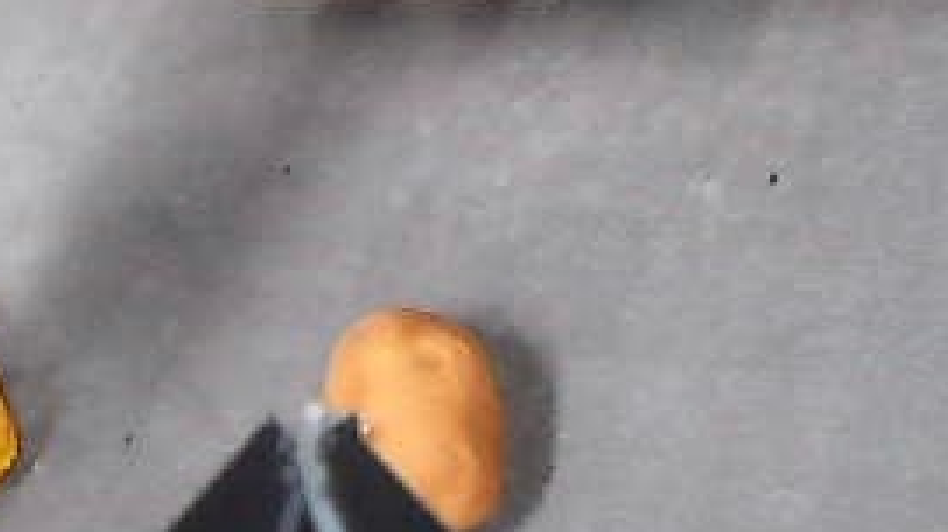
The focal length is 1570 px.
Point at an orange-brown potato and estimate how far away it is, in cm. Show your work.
Pixel: (411, 369)
Opposite edges: (355, 323), (503, 472)
Span in the image = √((503 - 355)² + (472 - 323)²) = 210 px
True span ≈ 7.3 cm
Distance from the camera = focal length · true span / span in the image = 1570 · 7.3 / 210 = 54.6 cm
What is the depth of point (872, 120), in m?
0.564
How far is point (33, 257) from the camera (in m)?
0.740
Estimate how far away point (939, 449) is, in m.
0.485
